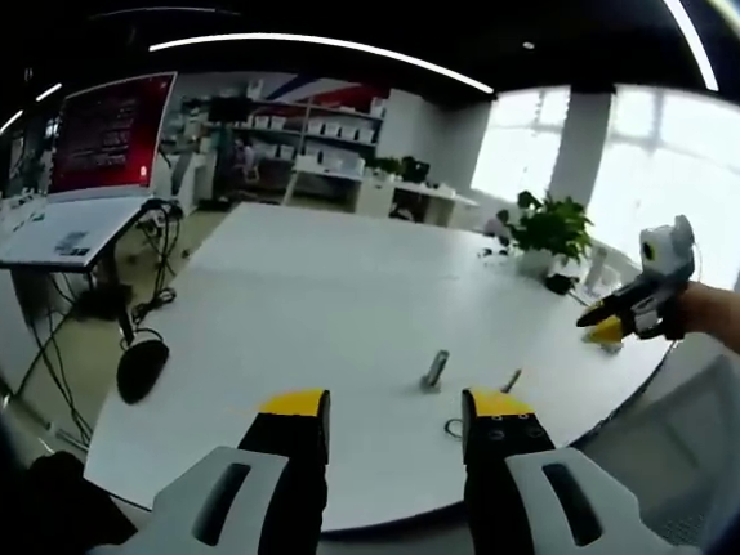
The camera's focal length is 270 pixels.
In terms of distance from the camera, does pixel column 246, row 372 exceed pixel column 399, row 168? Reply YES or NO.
NO
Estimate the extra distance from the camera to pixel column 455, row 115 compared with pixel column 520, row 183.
5.9 feet
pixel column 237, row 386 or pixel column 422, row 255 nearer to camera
pixel column 237, row 386
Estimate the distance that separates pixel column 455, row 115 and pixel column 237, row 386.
21.5 feet
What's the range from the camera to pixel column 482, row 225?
13.6 feet
